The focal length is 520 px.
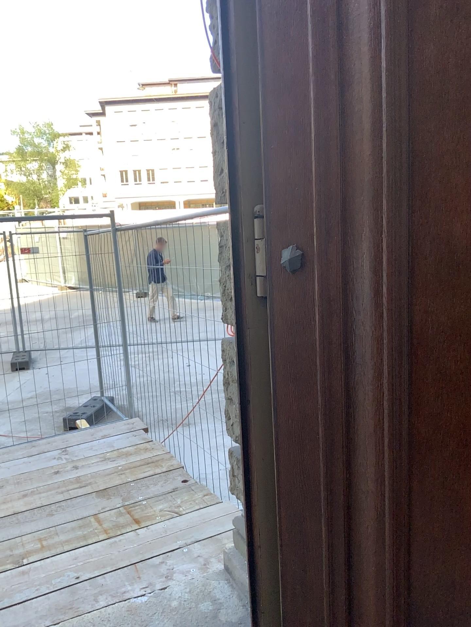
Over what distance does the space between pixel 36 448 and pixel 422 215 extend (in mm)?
3702

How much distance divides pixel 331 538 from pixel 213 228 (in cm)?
194

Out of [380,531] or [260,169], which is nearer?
[380,531]

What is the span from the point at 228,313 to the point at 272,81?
58 cm

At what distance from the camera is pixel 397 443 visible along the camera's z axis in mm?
1118

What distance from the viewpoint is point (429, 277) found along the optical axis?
1.04 m

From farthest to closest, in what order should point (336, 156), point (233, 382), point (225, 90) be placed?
1. point (233, 382)
2. point (225, 90)
3. point (336, 156)

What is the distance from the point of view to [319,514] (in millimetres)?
1283

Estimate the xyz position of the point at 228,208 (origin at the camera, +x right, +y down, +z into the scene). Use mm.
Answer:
(-16, -258, 1367)

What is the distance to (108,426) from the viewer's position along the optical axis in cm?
441

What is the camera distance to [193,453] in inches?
173

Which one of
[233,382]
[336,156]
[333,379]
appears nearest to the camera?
[336,156]

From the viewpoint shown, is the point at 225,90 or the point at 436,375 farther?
the point at 225,90

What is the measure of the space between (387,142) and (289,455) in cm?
78

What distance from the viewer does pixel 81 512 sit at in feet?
9.92

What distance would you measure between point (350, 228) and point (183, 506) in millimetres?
2356

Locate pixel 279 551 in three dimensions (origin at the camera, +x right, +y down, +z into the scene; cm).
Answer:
(13, 68, 146)

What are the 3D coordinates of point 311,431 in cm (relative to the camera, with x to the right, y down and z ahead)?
(19, 30, 126)

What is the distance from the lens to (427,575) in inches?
44.5

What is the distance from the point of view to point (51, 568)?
2510 millimetres

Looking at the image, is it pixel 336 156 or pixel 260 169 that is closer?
pixel 336 156

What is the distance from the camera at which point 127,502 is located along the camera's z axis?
3.10 meters

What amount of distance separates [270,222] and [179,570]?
189 cm
